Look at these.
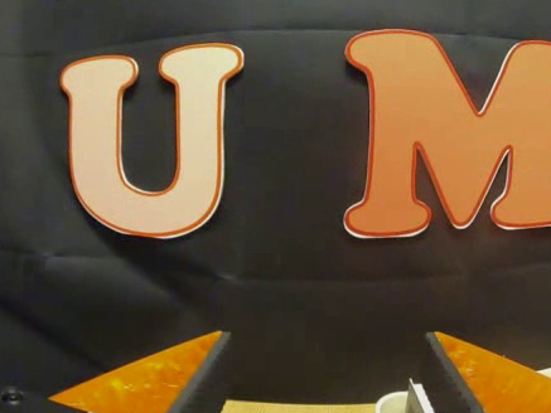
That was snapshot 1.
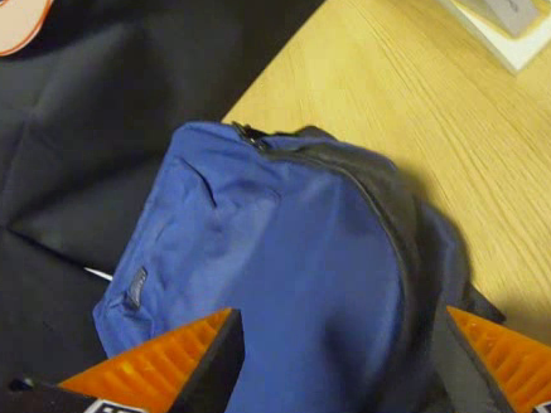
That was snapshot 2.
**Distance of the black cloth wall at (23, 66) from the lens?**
Looks like 54 centimeters.

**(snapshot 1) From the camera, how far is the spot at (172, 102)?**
It's roughly 52 centimeters from the lens.

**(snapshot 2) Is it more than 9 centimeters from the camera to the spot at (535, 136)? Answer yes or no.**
Yes

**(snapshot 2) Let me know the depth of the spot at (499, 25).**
Its depth is about 22 centimeters.

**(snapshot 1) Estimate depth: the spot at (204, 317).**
About 60 centimeters from the camera.

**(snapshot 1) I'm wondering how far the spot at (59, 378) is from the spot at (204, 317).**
It's about 40 centimeters.

